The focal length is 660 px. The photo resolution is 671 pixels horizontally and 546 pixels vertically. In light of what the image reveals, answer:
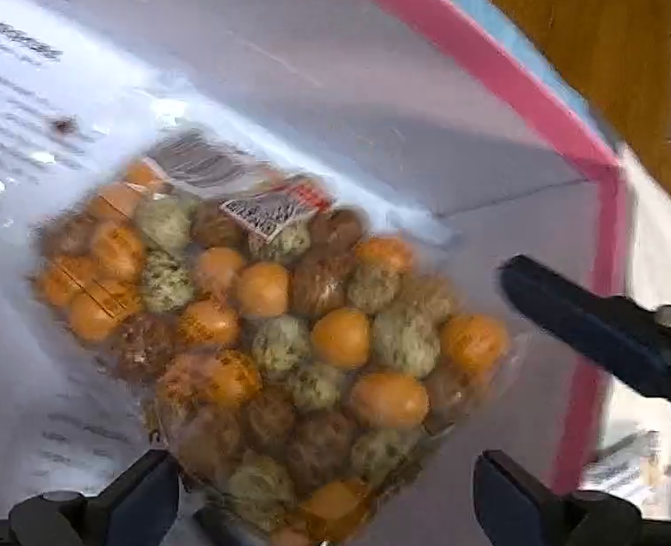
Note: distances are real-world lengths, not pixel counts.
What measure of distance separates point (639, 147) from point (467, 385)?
119.0cm

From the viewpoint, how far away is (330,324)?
160mm

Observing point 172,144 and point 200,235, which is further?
point 172,144

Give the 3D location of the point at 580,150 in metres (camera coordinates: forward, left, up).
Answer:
(0.203, -0.080, 0.040)

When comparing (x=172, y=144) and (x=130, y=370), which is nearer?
(x=130, y=370)

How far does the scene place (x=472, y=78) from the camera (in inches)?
7.41

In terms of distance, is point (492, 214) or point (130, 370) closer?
point (130, 370)

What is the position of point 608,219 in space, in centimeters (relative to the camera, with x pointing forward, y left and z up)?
(21.7, -9.5, 1.9)

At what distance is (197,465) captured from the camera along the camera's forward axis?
15.0 centimetres

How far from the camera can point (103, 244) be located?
18.4 cm

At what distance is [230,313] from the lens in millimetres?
169

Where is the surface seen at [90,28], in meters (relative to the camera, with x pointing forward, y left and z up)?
(0.204, 0.082, 0.084)

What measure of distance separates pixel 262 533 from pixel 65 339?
90 mm

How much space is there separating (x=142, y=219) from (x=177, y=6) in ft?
0.221

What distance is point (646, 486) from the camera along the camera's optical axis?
1.148ft

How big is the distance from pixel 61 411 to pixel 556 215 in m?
0.180

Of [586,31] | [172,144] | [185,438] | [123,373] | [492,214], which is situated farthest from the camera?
[586,31]

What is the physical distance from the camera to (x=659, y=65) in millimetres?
1277

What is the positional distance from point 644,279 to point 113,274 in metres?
0.315

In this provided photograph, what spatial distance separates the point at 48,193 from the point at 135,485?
116 mm

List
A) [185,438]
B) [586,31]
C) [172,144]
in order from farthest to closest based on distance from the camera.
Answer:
[586,31] → [172,144] → [185,438]

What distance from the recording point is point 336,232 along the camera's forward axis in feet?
0.582

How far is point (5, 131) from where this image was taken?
18.7cm
